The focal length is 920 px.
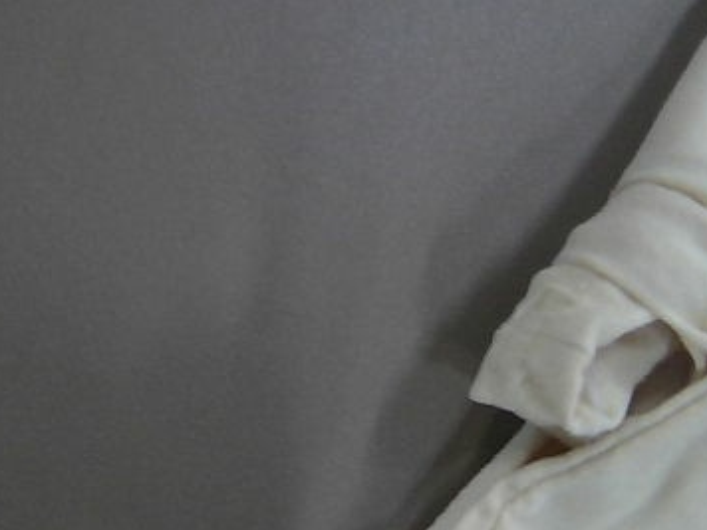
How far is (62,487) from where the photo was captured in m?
0.151

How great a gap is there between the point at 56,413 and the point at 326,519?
53mm

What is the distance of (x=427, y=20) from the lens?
0.183 m

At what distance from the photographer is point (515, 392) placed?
0.167m

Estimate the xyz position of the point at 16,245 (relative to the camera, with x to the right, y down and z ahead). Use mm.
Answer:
(-56, -3, 151)

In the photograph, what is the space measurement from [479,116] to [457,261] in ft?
0.096

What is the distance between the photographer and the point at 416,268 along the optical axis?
179 mm

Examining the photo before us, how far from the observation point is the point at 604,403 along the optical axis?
169 millimetres

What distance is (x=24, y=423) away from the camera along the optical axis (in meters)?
0.149

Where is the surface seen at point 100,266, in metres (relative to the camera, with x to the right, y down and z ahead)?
(-0.043, 0.000, 0.156)

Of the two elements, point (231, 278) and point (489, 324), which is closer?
point (231, 278)

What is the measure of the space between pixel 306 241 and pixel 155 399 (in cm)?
4.0

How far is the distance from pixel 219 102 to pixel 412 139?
38 mm

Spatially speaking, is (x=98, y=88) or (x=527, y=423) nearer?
(x=98, y=88)

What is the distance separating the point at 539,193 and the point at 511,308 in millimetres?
24

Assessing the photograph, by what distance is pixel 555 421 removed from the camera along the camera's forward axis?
165mm

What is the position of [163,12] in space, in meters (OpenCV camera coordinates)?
(-0.034, -0.045, 0.162)

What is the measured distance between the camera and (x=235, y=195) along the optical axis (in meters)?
0.166

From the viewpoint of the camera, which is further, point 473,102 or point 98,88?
point 473,102

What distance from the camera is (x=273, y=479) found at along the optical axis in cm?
16.6

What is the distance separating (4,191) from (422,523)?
0.098 metres
